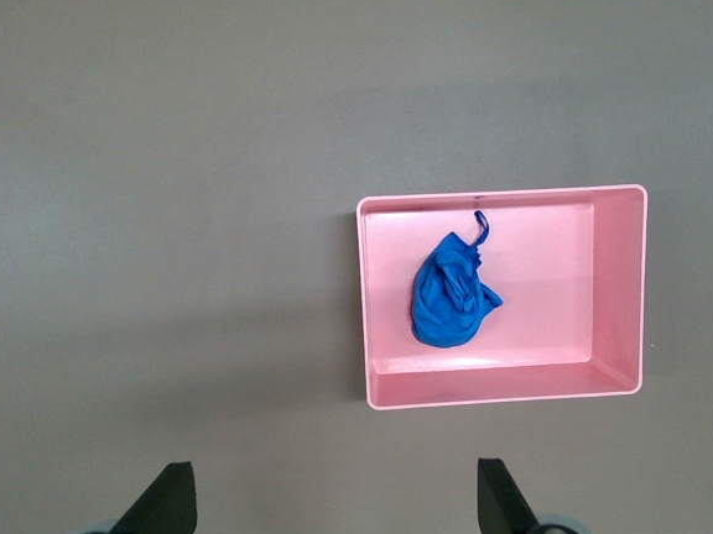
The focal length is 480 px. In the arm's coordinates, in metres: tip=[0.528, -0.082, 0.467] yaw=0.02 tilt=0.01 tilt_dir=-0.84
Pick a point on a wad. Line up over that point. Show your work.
Wad: at (449, 299)
Going straight down, the gripper lands at: (354, 297)
Offset right in the image ≈ 0.117 m
Offset up in the image ≈ 0.001 m
Image right, in the arm's axes = (cos(yaw), sin(yaw)) = (cos(0.02), sin(0.02)) = (1.000, 0.020)
Image up, in the arm's axes = (-sin(yaw), cos(yaw)) = (-0.020, 1.000)
Move = offset right · image right + offset up · image up = 0.117 · (1.000, 0.020) + 0.001 · (-0.020, 1.000) = (0.117, 0.003) m
New position = tip + move = (0.528, -0.082) + (0.117, 0.003) = (0.645, -0.079) m
Distance to move = √(0.117² + 0.003²) = 0.117 m
Lined up to begin with (within 0.02 m)? 0.117 ≥ 0.02, so no
